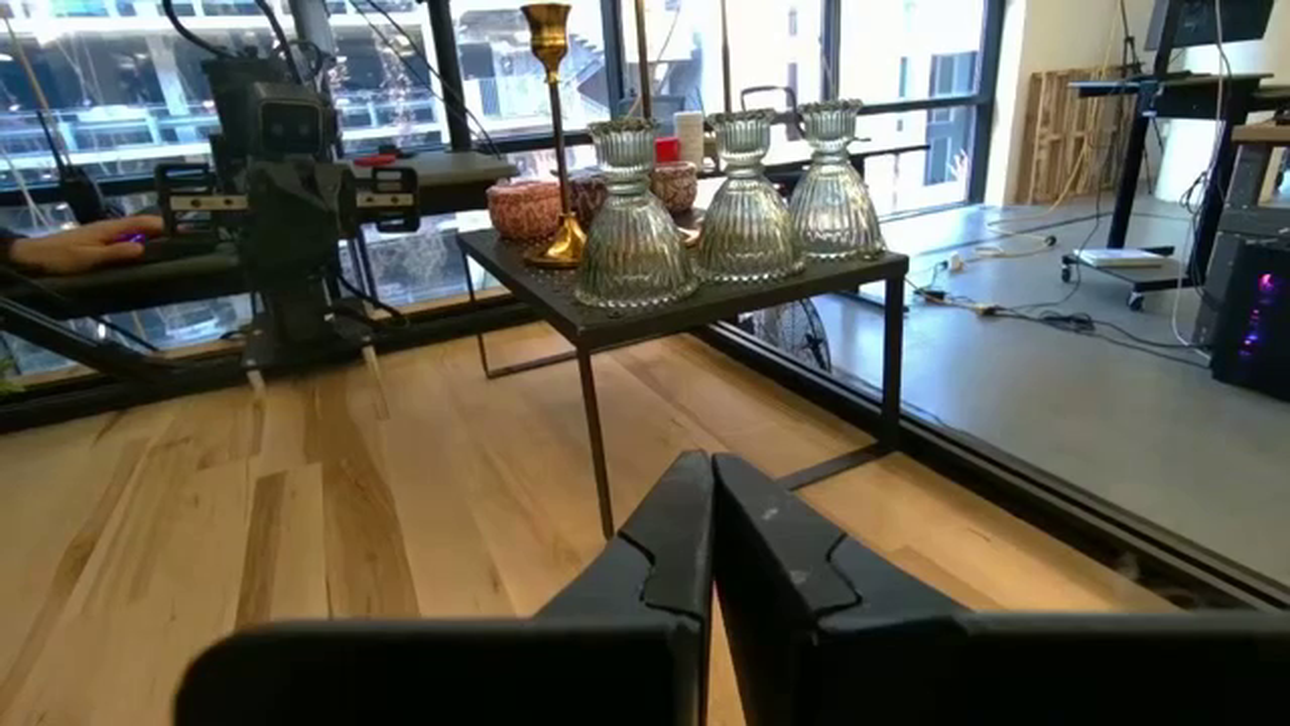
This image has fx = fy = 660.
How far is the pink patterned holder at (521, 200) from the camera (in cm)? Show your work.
Physical size: about 5.8 cm
Edges: (490, 214), (560, 209)
Size in the image = sqrt((560 - 490)^2 + (214 - 209)^2) = 70 px
Depth = focal length * physical size / size in the image = 660 * 5.8 / 70 = 54.7 cm
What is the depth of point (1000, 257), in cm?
384.0
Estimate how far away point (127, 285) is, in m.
0.897
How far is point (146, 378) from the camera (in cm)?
61.9
